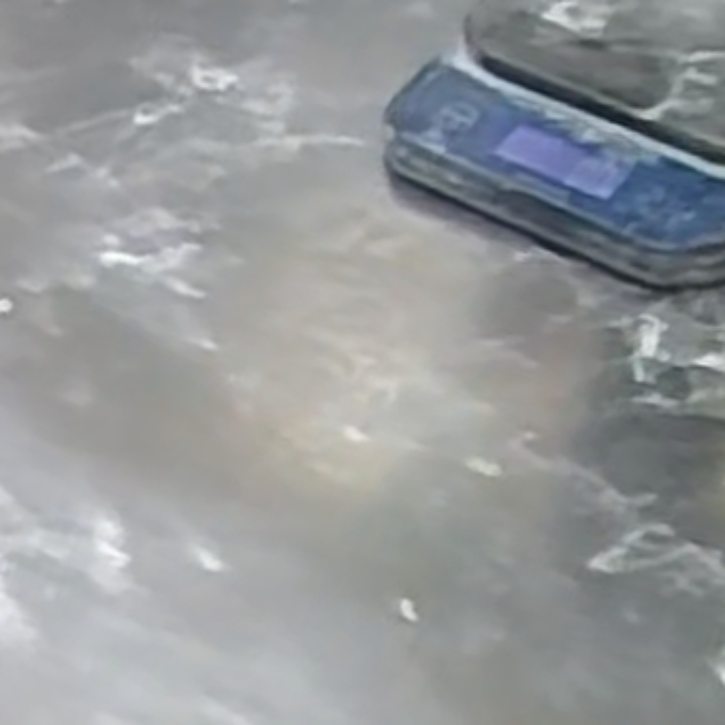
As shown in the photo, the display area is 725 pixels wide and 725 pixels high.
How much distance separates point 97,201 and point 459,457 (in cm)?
19.6

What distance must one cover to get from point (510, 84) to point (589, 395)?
15.3cm

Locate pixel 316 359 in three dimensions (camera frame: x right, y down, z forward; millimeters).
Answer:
(-16, -1, 576)

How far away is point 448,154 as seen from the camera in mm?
637

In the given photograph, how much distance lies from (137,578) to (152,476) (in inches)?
1.72

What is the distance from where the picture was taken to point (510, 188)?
2.053 feet

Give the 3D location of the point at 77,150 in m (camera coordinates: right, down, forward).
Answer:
(-0.116, -0.086, 0.663)

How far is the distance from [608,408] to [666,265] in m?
0.071

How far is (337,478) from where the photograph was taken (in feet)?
1.754

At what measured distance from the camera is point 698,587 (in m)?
0.502

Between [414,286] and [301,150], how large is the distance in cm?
9.5

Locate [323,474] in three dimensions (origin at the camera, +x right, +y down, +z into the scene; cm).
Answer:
(-1.3, 3.7, 53.7)

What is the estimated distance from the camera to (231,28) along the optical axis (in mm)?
734

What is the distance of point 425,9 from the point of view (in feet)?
2.420

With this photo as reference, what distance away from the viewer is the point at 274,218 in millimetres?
631

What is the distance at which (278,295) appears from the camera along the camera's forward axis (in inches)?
23.72

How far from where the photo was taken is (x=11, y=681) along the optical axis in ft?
1.555
